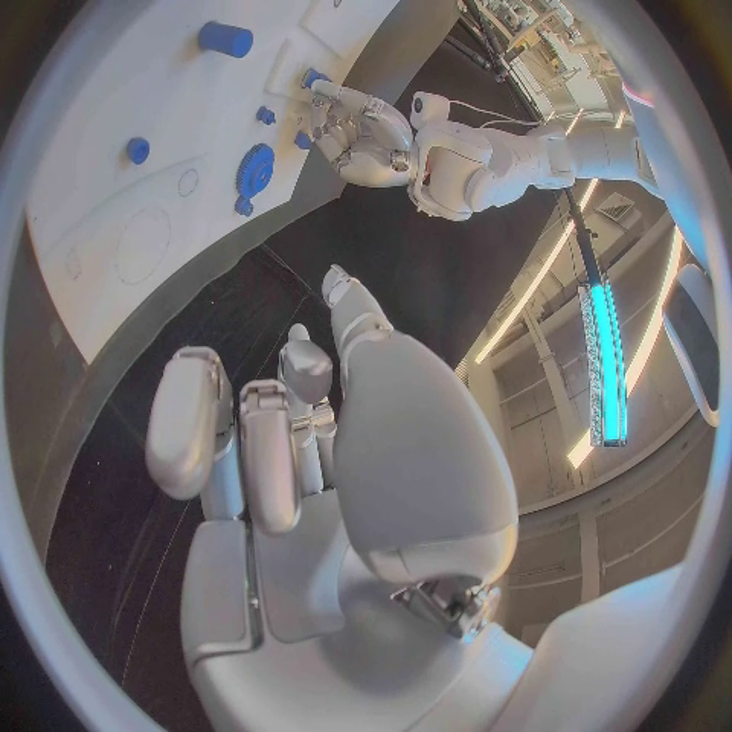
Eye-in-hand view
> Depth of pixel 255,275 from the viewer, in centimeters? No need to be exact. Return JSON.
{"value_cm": 71}
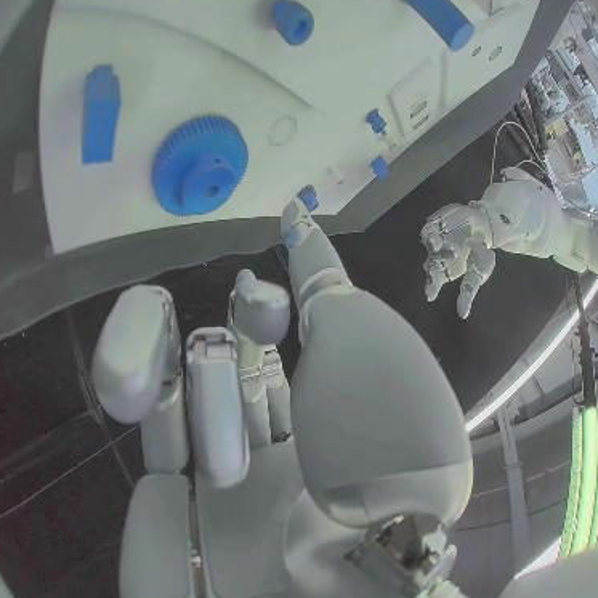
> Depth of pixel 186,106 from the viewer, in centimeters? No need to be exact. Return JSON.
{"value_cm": 8}
